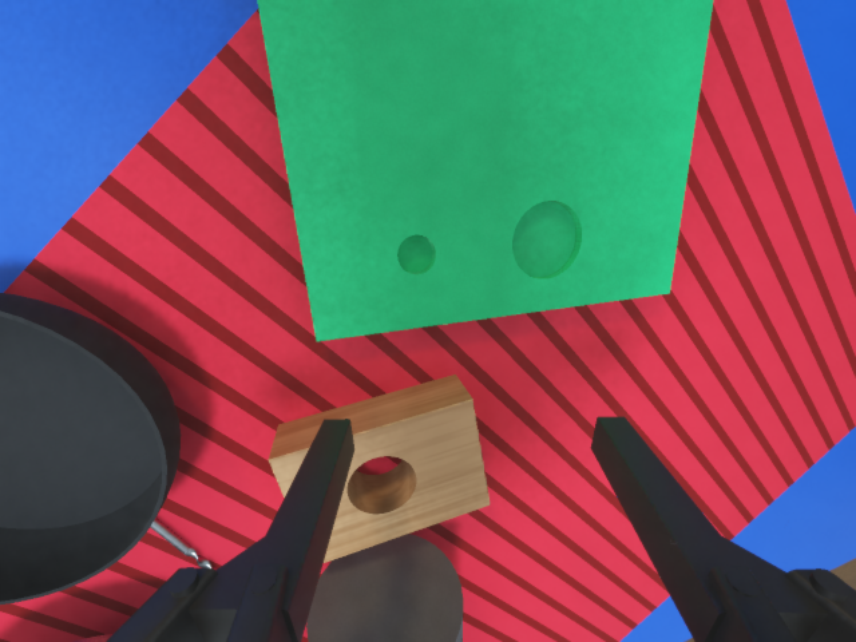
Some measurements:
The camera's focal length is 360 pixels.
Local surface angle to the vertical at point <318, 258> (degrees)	90
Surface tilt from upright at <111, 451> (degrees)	90
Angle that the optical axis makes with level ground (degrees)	68
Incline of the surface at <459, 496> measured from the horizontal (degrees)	0
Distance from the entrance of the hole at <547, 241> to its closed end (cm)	0.5
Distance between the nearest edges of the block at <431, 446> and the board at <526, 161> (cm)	2.8
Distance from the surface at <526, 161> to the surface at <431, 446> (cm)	11.9
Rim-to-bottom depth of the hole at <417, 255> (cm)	0.6
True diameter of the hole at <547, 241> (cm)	3.2
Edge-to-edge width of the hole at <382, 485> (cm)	2.8
